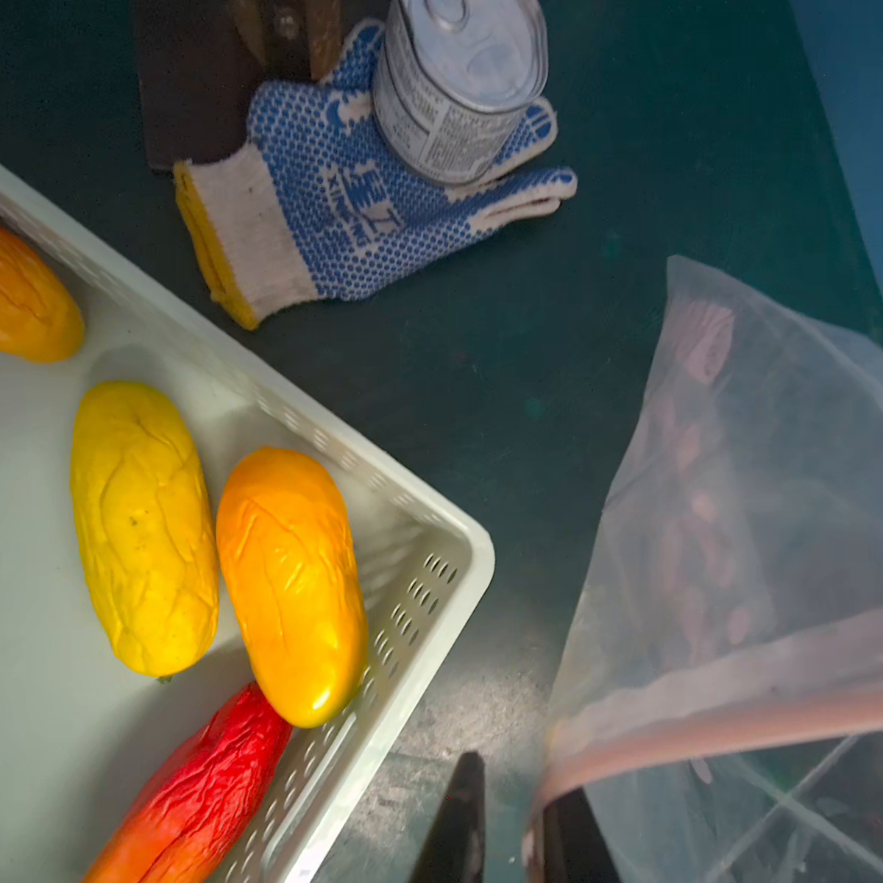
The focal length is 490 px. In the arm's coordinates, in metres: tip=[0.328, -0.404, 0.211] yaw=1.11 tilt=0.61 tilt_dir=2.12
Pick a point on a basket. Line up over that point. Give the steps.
Basket: pixel (425, 583)
Where the gripper would land: (394, 594)
Offset right in the picture ≈ 0.013 m
Offset up in the picture ≈ 0.008 m
Picture right, in the arm's axes = (cos(yaw), sin(yaw)) = (cos(1.11), sin(1.11)) = (0.445, 0.896)
Picture up, in the arm's axes = (-sin(yaw), cos(yaw)) = (-0.896, 0.445)
Move = offset right × picture right + offset up × picture up = 0.013 × (0.445, 0.896) + 0.008 × (-0.896, 0.445) = (-0.001, 0.015) m
Goal = tip + move = (0.328, -0.404) + (-0.001, 0.015) = (0.327, -0.389) m
Length of the move = √((-0.001)² + 0.015²) = 0.015 m
Lined up already (within 0.02 m)? 0.015 < 0.02, so yes
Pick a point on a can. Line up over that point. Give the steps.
Can: pixel (465, 85)
Where the gripper would land: (394, 594)
Offset right in the picture ≈ 0.022 m
Offset up in the picture ≈ 0.219 m
Picture right, in the arm's axes = (cos(yaw), sin(yaw)) = (cos(1.11), sin(1.11)) = (0.445, 0.896)
Picture up, in the arm's axes = (-sin(yaw), cos(yaw)) = (-0.896, 0.445)
Move = offset right × picture right + offset up × picture up = 0.022 × (0.445, 0.896) + 0.219 × (-0.896, 0.445) = (-0.186, 0.117) m
Goal = tip + move = (0.328, -0.404) + (-0.186, 0.117) = (0.142, -0.287) m
Length of the move = √((-0.186)² + 0.117²) = 0.220 m
Lined up already (within 0.02 m)? 0.220 ≥ 0.02, so no
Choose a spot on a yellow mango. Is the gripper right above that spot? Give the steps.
Yellow mango: pixel (142, 528)
Where the gripper would land: (394, 594)
Offset right in the picture ≈ -0.104 m
Offset up in the picture ≈ 0.037 m
Picture right, in the arm's axes = (cos(yaw), sin(yaw)) = (cos(1.11), sin(1.11)) = (0.445, 0.896)
Picture up, in the arm's axes = (-sin(yaw), cos(yaw)) = (-0.896, 0.445)
Move = offset right × picture right + offset up × picture up = -0.104 × (0.445, 0.896) + 0.037 × (-0.896, 0.445) = (-0.079, -0.077) m
Goal = tip + move = (0.328, -0.404) + (-0.079, -0.077) = (0.249, -0.481) m
Length of the move = √((-0.079)² + (-0.077)²) = 0.110 m
Lined up (within 0.02 m)? 0.110 ≥ 0.02, so no
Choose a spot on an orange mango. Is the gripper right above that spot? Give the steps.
Orange mango: pixel (291, 586)
Where the gripper would land: (394, 594)
Offset right in the picture ≈ -0.048 m
Offset up in the picture ≈ 0.013 m
Picture right, in the arm's axes = (cos(yaw), sin(yaw)) = (cos(1.11), sin(1.11)) = (0.445, 0.896)
Picture up, in the arm's axes = (-sin(yaw), cos(yaw)) = (-0.896, 0.445)
Move = offset right × picture right + offset up × picture up = -0.048 × (0.445, 0.896) + 0.013 × (-0.896, 0.445) = (-0.033, -0.037) m
Goal = tip + move = (0.328, -0.404) + (-0.033, -0.037) = (0.295, -0.441) m
Length of the move = √((-0.033)² + (-0.037)²) = 0.050 m
Lined up (within 0.02 m)? 0.050 ≥ 0.02, so no
